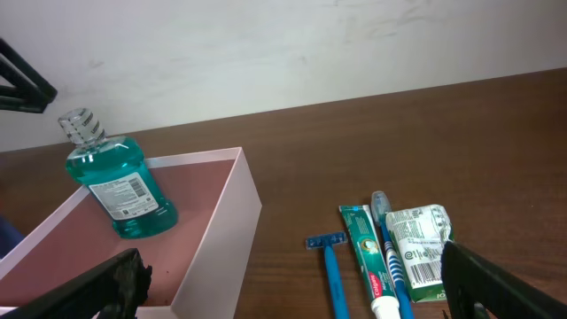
Input: How far back from the lens is the spot at pixel x=295, y=125, in inches? Number only.
Output: 22.1
Input: What distance is the spot at pixel x=353, y=206 from the camera at, in inches? Number only.
Output: 13.0
Input: What's the camera depth reading for the spot at pixel x=246, y=284, in inches? Number only.
Output: 11.2
Input: Looking from the camera, how much further away is the spot at pixel x=79, y=44 than the spot at pixel x=156, y=231, in inches? Number only.
Output: 10.5
Input: Where along the depth axis is the spot at pixel x=275, y=225, counting from the camera, in inches? Number only.
Output: 13.6
Input: What distance is there between the spot at pixel x=275, y=225 and the spot at pixel x=246, y=284, in inches? Number only.
Output: 3.2
